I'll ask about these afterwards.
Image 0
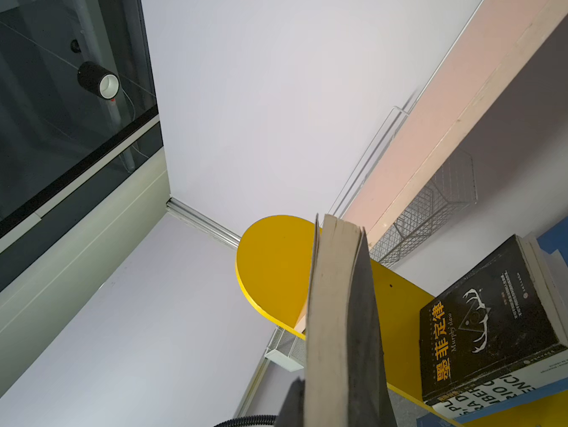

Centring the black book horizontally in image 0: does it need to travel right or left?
left

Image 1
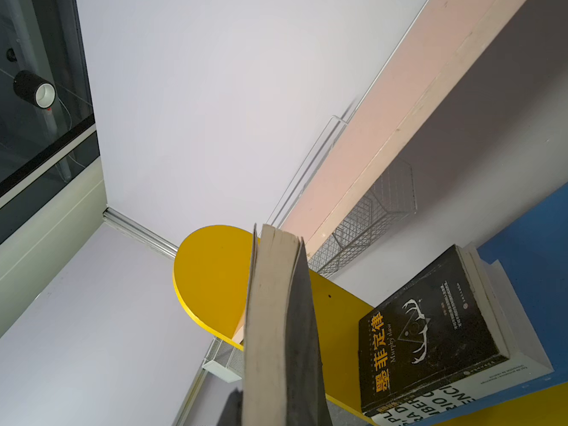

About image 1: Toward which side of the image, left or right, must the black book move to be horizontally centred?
left

